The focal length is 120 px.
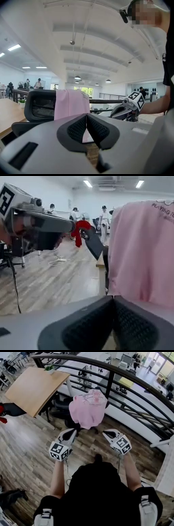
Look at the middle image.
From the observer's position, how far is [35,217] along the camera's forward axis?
0.720ft

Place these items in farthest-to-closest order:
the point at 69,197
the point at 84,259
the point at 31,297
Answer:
the point at 69,197
the point at 84,259
the point at 31,297

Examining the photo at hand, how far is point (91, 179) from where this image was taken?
403.0 centimetres

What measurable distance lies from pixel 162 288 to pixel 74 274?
2379 mm

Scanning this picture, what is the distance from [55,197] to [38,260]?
2.463m

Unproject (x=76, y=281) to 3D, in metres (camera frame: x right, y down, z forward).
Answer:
(-0.205, 0.349, 2.277)

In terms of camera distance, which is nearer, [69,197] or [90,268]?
[90,268]

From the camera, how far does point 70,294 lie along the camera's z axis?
194.0 centimetres

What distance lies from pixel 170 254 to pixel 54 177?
4.958m

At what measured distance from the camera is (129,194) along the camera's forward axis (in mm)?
3973

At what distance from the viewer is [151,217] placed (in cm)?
18.5

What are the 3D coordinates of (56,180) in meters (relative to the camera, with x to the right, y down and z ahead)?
(-1.314, -3.036, 3.904)

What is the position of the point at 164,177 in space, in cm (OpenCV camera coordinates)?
(276.2, -315.0, 299.2)

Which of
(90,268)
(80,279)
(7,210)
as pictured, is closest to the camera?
(7,210)

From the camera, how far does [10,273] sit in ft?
8.661

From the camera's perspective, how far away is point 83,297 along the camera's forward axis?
1.839m

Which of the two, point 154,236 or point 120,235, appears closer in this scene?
point 154,236

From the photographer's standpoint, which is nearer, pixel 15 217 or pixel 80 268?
pixel 15 217

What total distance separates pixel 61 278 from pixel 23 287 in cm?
72.1

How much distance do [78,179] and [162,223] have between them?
5.074 meters

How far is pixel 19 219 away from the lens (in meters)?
0.232

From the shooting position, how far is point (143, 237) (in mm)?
199

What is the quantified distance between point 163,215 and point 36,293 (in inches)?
84.21
